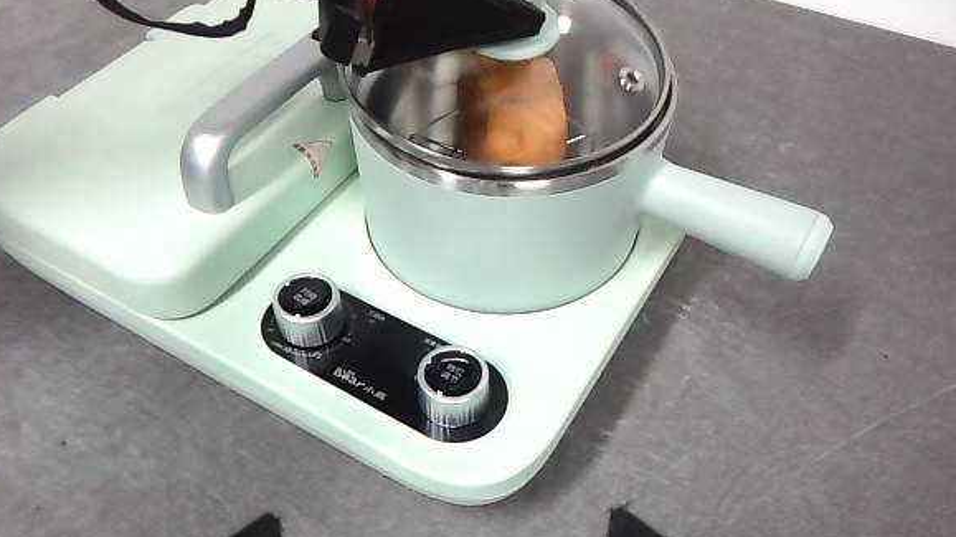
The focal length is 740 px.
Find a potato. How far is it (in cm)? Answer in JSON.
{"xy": [512, 114], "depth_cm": 34.9}
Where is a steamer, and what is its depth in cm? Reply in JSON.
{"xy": [502, 213], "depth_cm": 32.6}
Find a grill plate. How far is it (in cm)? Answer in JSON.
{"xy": [114, 179], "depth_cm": 39.5}
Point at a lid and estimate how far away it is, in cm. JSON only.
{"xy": [618, 63], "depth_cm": 36.2}
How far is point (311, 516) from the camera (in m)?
0.374
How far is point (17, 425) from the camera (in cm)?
41.0
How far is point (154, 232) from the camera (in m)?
0.373
